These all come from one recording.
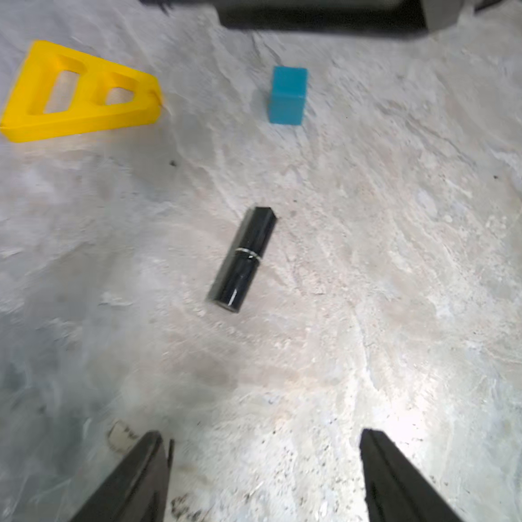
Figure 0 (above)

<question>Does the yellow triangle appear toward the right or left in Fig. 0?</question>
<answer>Left.</answer>
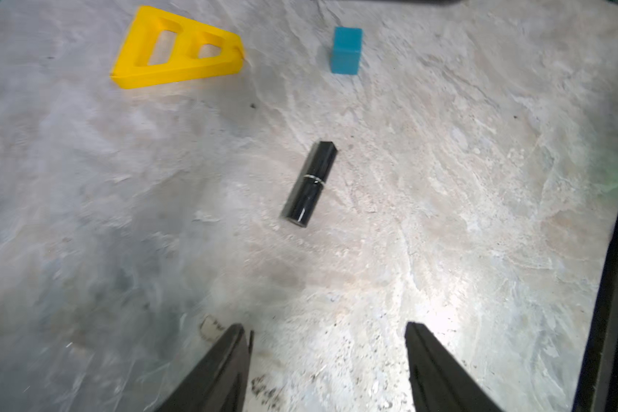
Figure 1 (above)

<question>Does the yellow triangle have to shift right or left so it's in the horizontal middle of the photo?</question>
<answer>Right.</answer>
